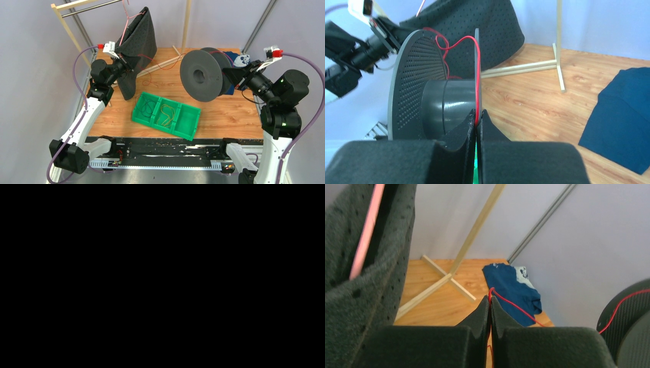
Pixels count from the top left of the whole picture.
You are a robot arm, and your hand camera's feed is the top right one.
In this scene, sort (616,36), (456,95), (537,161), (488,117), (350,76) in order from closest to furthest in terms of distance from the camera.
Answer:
(537,161) < (488,117) < (456,95) < (350,76) < (616,36)

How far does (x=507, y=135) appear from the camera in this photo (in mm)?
609

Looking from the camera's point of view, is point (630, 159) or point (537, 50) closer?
point (630, 159)

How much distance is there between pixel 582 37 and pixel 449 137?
765 mm

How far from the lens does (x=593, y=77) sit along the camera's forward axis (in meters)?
0.631

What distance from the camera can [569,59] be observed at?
72.1 centimetres

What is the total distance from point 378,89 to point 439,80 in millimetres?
815

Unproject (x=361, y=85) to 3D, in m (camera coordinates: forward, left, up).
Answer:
(0.766, 0.584, 0.025)

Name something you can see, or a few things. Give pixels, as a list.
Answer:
- red cable [479, 76]

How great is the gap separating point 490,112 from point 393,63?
1.885 feet

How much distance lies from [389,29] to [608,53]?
0.788m

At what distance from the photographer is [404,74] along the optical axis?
0.139m

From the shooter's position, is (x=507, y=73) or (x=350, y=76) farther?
(x=507, y=73)

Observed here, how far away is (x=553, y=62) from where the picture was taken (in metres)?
0.689

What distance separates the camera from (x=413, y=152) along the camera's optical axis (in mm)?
32

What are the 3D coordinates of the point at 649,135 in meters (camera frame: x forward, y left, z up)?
(0.449, -0.449, -0.121)

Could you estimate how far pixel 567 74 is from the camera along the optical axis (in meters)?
0.677

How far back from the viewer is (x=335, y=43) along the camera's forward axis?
367mm
